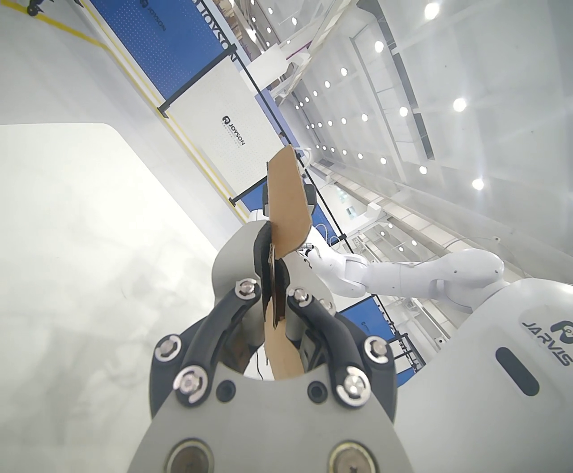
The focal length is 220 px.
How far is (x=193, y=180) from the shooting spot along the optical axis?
2.377 meters

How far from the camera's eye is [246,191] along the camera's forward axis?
2.965 metres

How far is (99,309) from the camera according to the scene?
0.280 metres

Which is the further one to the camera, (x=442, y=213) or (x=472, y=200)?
(x=442, y=213)

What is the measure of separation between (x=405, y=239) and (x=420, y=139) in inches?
111.40

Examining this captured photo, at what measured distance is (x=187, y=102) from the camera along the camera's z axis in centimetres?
249.7

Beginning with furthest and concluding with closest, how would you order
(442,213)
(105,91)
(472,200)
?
(442,213)
(472,200)
(105,91)

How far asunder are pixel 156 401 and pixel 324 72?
7516mm

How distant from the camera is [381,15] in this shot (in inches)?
135.80

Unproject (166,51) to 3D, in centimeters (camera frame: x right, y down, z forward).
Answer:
(-119.1, -209.5, 222.8)

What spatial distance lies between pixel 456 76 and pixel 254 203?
3637 millimetres

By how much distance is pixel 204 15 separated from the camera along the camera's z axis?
2121mm

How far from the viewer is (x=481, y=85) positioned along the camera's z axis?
275.9 cm

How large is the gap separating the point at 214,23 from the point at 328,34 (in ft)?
12.281

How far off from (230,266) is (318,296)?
4.4 cm

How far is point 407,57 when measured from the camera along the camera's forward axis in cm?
345.4

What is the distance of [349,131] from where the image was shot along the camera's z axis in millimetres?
6483

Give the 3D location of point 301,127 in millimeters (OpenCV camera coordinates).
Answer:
(937, -3805, 7159)

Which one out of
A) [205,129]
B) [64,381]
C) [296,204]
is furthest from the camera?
[205,129]

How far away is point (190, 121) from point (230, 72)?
0.731 m

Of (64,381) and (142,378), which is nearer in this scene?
(64,381)

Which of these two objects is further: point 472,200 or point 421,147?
point 421,147

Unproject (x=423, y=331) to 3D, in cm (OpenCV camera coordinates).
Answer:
(356.9, 215.7, 492.6)
